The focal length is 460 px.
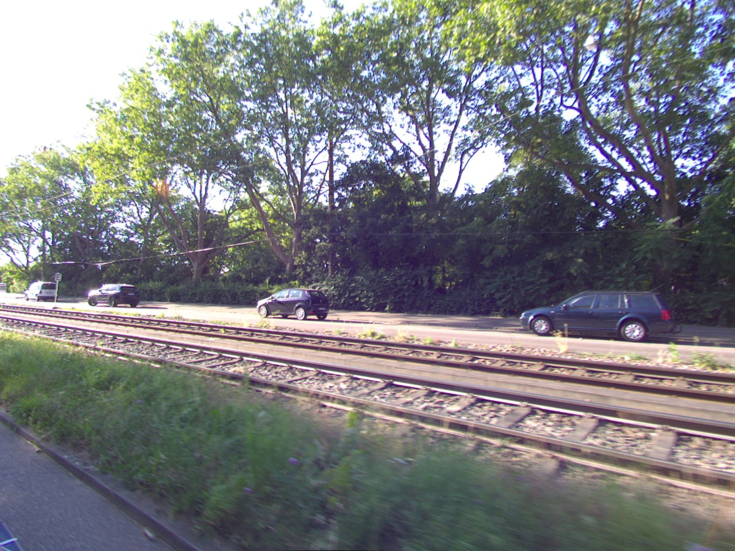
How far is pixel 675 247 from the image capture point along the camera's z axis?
17.4 meters

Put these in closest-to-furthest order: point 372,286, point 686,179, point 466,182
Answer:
1. point 686,179
2. point 372,286
3. point 466,182

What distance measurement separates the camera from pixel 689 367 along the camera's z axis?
798 cm

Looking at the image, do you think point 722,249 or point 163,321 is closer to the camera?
point 163,321

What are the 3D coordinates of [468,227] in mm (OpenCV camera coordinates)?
(4858, -2261, 22549)

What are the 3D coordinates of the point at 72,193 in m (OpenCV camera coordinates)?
(-32.65, -8.79, 48.47)

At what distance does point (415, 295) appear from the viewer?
80.4 feet

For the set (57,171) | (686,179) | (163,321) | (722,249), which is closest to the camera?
(163,321)

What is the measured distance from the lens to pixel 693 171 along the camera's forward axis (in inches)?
787

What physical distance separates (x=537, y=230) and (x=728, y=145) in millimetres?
7502

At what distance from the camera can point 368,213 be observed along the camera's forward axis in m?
24.8

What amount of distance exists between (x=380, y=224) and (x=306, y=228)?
21.2 ft

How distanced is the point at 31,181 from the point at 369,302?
44.6 meters

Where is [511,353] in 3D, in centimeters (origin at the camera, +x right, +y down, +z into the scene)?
(264, 141, 870)

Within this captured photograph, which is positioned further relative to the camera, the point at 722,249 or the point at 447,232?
the point at 447,232

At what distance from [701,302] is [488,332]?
26.9 ft

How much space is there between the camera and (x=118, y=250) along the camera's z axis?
45243 mm

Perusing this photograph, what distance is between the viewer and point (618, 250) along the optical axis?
20483 millimetres

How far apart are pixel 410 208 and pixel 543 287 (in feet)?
27.3

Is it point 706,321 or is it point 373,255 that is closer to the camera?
point 706,321

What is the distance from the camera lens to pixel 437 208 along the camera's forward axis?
24.1 metres

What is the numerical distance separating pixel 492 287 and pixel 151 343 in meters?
16.0

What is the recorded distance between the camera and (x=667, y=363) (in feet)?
27.1
